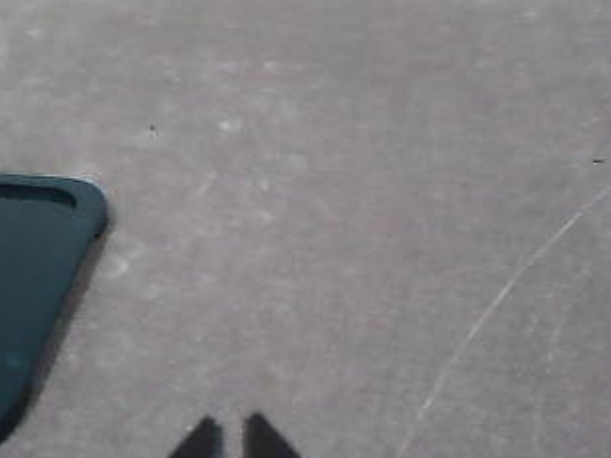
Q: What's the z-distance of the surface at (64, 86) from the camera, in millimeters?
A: 493 millimeters
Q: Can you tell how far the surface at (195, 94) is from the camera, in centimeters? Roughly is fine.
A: 50 centimeters
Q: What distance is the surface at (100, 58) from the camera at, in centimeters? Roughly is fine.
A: 53 centimeters
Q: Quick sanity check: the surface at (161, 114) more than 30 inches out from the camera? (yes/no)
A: no
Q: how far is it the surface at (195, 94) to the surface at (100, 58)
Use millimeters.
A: 74 millimeters
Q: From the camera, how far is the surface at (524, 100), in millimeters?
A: 520 millimeters
